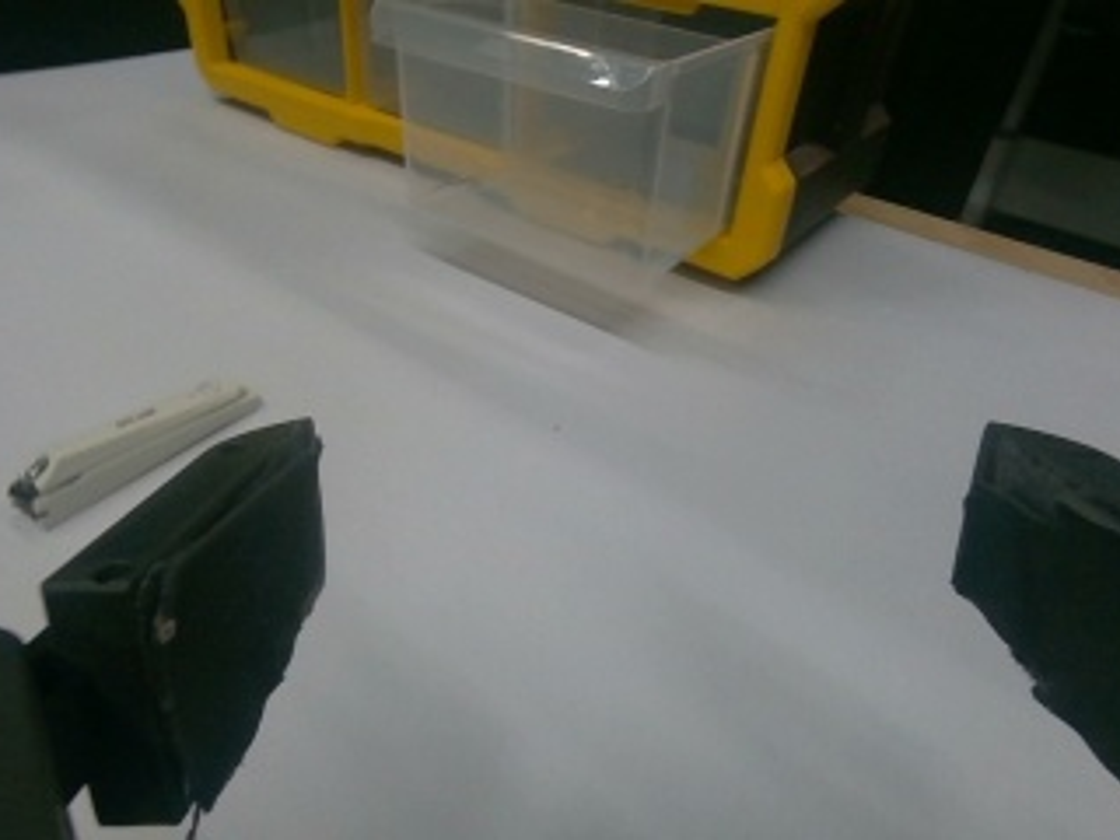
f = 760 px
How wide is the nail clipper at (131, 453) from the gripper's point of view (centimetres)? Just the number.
1.6
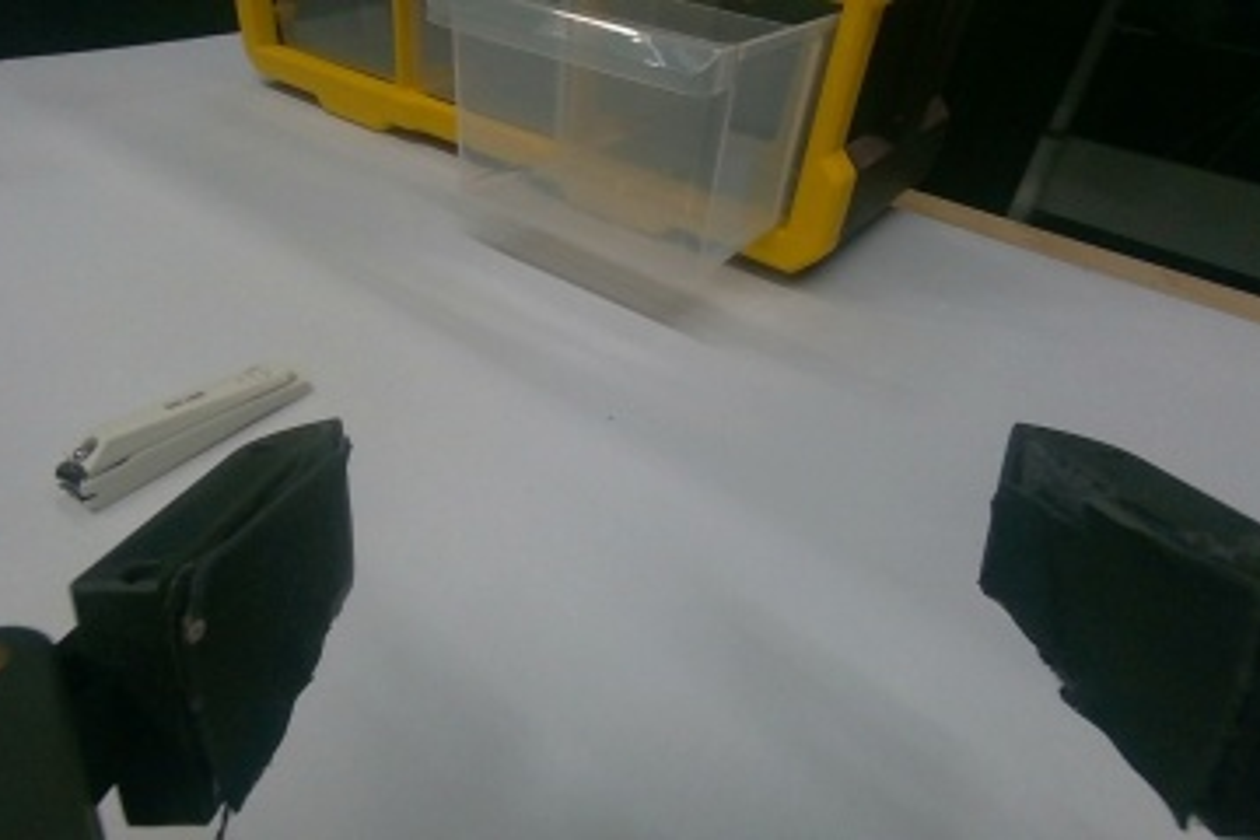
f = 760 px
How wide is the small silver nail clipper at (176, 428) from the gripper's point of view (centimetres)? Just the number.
1.5
